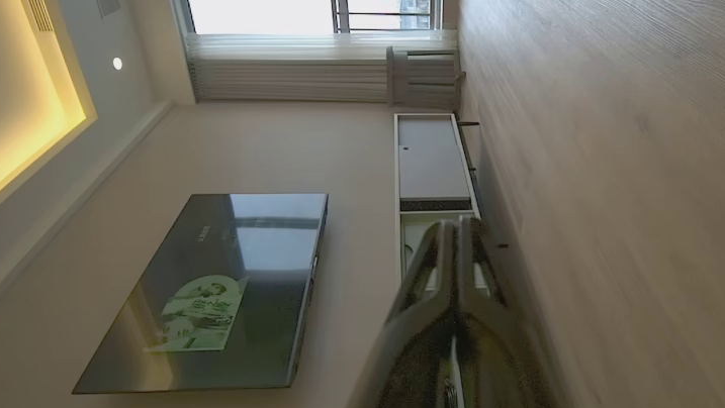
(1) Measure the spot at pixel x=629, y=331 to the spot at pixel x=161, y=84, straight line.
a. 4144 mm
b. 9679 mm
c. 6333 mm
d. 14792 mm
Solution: a
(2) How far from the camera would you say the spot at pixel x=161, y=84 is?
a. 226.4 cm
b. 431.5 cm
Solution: b
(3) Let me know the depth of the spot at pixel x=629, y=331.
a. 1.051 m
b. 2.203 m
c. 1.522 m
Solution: a
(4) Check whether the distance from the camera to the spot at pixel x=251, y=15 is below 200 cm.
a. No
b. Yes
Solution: a
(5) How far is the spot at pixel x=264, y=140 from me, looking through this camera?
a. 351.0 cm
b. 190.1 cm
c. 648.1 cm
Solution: a
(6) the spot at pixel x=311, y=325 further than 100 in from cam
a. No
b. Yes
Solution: a
